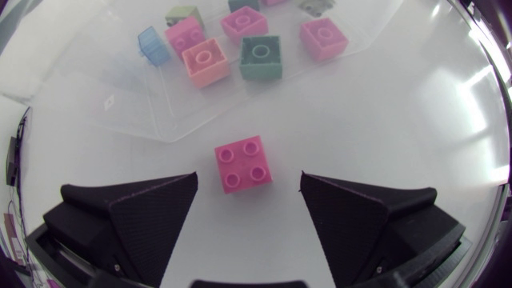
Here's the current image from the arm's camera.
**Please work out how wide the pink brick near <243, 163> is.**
1.2 in or so.

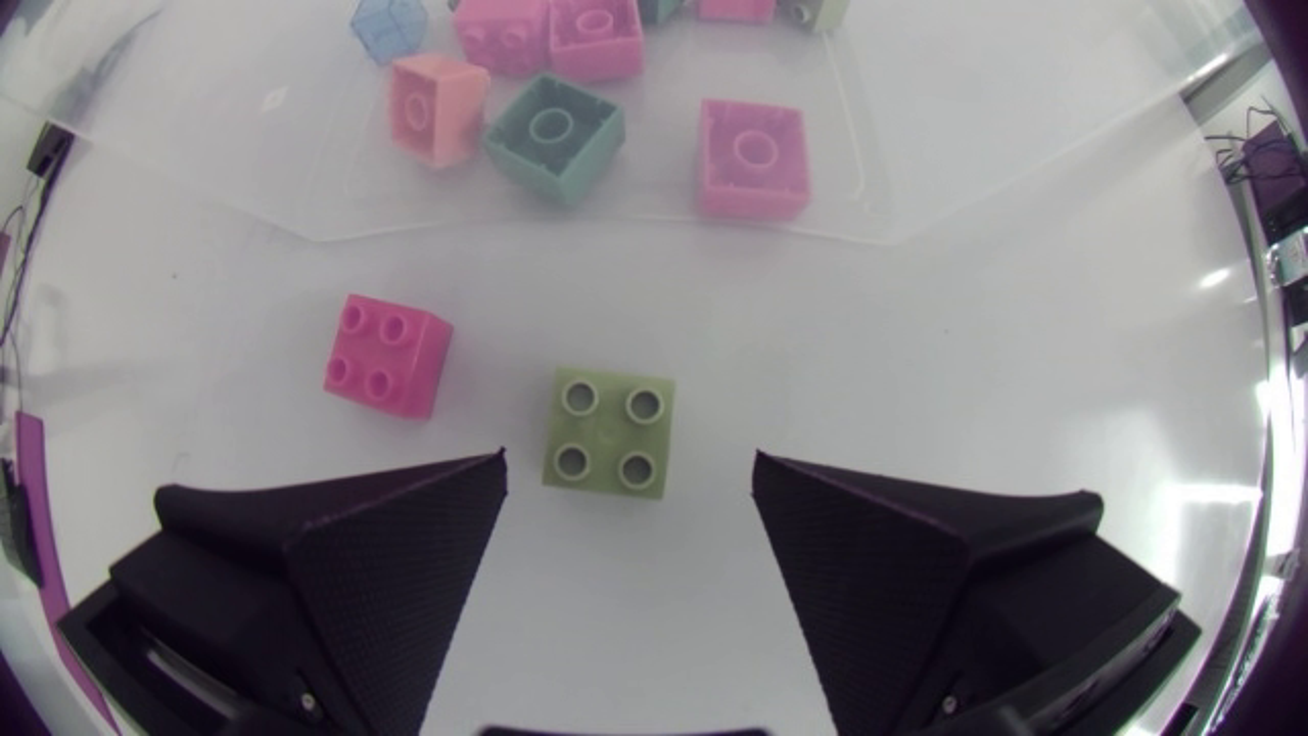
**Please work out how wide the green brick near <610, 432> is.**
1.2 in or so.

